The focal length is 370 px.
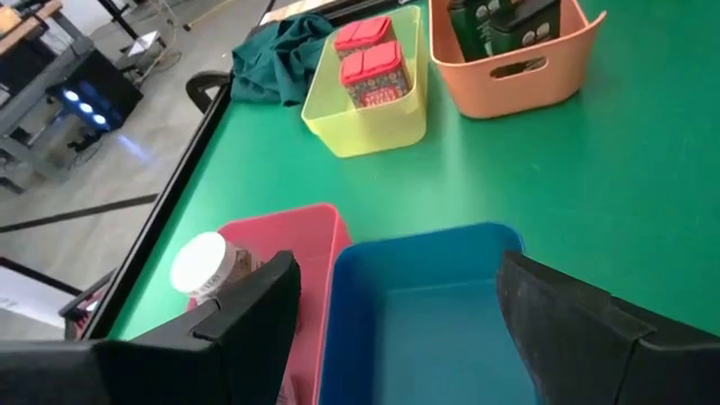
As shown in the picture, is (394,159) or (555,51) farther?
(394,159)

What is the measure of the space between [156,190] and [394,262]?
2.310 meters

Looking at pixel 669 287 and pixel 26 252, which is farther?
pixel 26 252

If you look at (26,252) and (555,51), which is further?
(26,252)

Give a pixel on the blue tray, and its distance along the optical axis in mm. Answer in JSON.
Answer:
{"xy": [428, 326], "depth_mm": 272}

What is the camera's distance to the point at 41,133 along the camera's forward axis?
9.780 ft

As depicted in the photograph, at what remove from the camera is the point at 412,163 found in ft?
1.254

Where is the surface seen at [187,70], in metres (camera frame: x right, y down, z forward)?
(-1.571, -1.208, 3.223)

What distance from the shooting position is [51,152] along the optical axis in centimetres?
304.6

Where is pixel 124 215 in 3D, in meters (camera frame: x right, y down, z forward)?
(-1.432, 0.058, 2.162)

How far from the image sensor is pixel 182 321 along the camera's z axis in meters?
0.065

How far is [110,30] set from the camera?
3.735 m

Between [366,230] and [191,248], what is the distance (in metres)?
0.157

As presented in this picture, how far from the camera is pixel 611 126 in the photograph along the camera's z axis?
31.7 centimetres

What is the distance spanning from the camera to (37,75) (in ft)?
9.837

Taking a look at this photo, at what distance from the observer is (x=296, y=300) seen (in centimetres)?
9.8

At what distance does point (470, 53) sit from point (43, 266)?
2764 millimetres

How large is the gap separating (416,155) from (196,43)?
3.932 meters
